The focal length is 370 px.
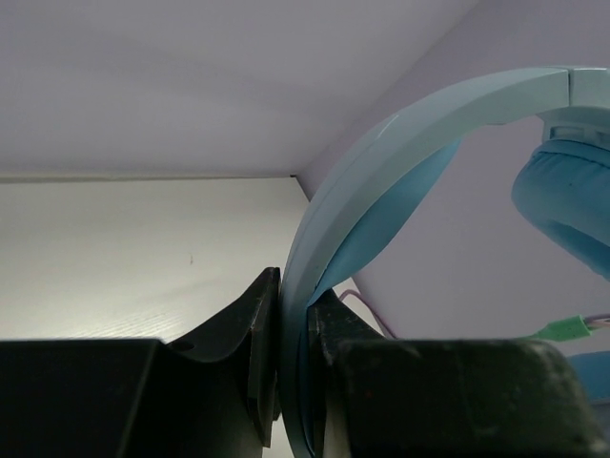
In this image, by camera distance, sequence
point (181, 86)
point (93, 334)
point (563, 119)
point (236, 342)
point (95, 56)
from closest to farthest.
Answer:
1. point (236, 342)
2. point (563, 119)
3. point (95, 56)
4. point (93, 334)
5. point (181, 86)

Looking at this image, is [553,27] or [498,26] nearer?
[553,27]

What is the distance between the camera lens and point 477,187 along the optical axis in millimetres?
823

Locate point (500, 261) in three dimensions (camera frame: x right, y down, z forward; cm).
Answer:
(42.4, 6.0, 81.4)

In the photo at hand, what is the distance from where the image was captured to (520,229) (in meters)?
0.779

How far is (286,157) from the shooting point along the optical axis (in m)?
0.995

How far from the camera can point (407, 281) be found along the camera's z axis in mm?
958

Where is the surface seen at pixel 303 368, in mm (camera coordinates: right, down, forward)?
(-1, 39, 109)

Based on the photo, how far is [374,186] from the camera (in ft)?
0.319

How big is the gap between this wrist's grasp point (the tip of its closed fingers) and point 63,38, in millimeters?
481

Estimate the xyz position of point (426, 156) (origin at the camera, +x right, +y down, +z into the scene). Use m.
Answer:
(0.031, -0.020, 0.097)

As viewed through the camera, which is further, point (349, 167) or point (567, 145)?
point (567, 145)

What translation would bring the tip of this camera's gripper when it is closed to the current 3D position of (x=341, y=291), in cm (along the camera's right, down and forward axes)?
(9.5, 13.3, 83.0)

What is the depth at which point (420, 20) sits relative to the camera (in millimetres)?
744

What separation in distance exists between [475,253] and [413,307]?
0.699 feet

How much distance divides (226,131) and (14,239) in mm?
408

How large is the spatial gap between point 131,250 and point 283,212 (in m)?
0.432

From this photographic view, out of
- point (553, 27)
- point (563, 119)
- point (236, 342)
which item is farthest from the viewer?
point (553, 27)

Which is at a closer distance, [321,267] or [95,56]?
[321,267]

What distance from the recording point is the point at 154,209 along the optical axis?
2.399 feet

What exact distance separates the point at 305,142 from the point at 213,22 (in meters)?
0.469

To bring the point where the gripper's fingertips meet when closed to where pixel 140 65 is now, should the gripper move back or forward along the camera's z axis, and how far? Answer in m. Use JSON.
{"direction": "forward", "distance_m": 0.378}

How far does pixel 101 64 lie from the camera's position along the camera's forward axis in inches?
19.59

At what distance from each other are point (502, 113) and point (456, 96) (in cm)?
1.3

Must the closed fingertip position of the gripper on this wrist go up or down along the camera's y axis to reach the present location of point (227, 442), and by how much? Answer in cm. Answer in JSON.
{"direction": "down", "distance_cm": 2.0}

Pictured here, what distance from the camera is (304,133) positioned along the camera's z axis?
0.924m

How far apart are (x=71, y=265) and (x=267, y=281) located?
57.2cm
